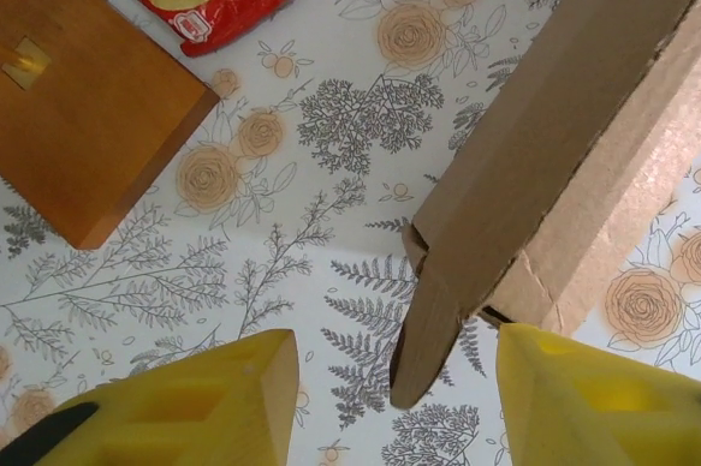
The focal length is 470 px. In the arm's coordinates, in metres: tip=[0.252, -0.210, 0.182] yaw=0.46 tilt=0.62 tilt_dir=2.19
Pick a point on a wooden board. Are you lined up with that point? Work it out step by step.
Wooden board: pixel (97, 126)
Spot straight below the gripper: (430, 287)
Gap right in the image ~ -0.190 m
Gap up in the image ~ 0.094 m
Image right, in the arm's axes = (cos(yaw), sin(yaw)) = (cos(0.46), sin(0.46)) = (0.896, 0.444)
Image up, in the arm's axes = (-sin(yaw), cos(yaw)) = (-0.444, 0.896)
Move = gap right * image right + gap up * image up = -0.190 * (0.896, 0.444) + 0.094 * (-0.444, 0.896) = (-0.212, 0.000) m
Goal = tip + move = (0.252, -0.210) + (-0.212, 0.000) = (0.040, -0.210) m
Distance to move = sqrt((-0.212)**2 + 0.000**2) = 0.212 m
Lined up (within 0.02 m)? 0.212 >= 0.02, so no
